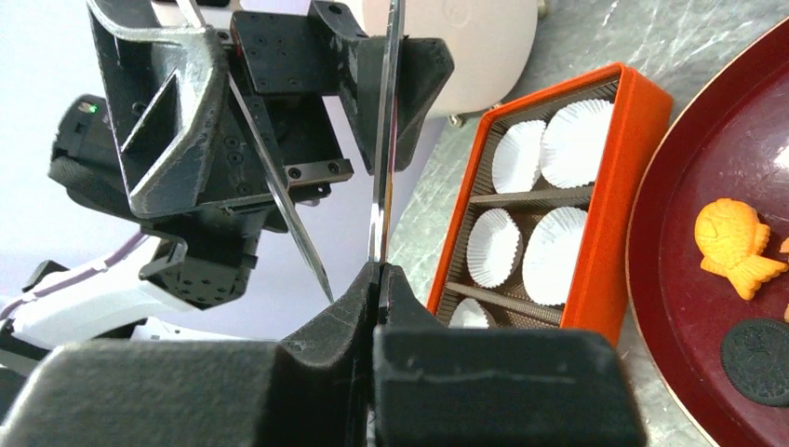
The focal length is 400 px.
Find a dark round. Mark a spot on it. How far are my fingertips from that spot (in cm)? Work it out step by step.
Where the fingertips would meet: pixel (386, 272), depth ≈ 14.9 cm
Dark round: pixel (755, 346), depth ≈ 21.8 cm
Forward = object depth - fingertip depth = 21.8 - 14.9 = 6.9 cm
Right of the fingertips ≈ 19.8 cm
Down from the fingertips ≈ 5.0 cm
Distance = sqrt(forward^2 + right^2 + down^2) = sqrt(6.9^2 + 19.8^2 + 5.0^2) = 21.6 cm
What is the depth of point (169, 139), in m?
0.144
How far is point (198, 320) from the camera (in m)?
0.753
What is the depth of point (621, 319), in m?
0.312
